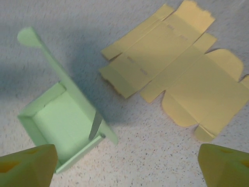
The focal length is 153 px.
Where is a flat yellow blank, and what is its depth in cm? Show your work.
Location: (175, 66)
Edges: (137, 26), (231, 118)
Apparent size = √((231 - 137)² + (118 - 26)²) = 132 px
Real size ≈ 31.5 cm
Depth = focal length × real size / apparent size = 153 × 31.5 / 132 = 36.5 cm
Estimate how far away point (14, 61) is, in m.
0.389
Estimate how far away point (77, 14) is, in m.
0.430
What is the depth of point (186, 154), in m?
0.305
